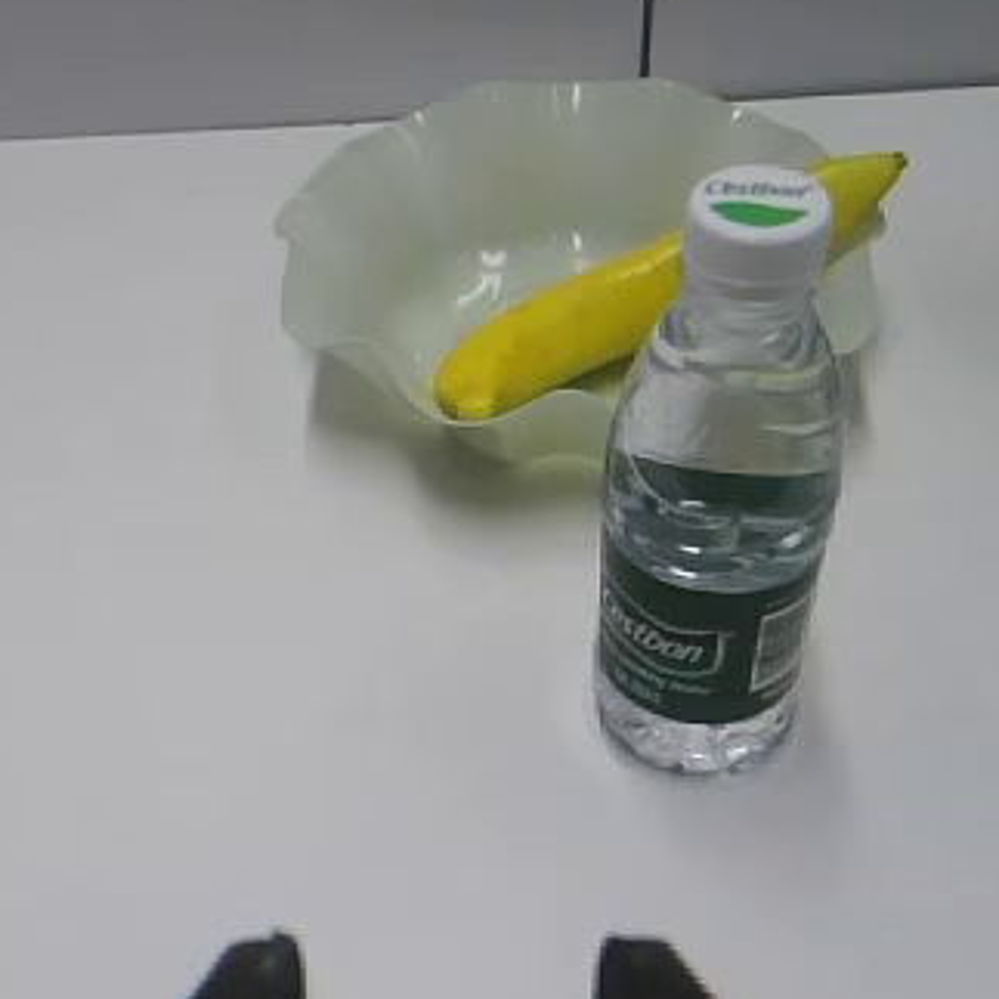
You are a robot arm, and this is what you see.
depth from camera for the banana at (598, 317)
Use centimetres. Its depth is about 53.9 cm.
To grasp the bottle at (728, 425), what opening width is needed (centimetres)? It measures about 5.4 cm.
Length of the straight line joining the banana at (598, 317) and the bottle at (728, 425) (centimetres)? 20.0 cm
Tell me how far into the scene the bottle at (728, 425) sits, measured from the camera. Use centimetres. Estimated at 35.0 cm.
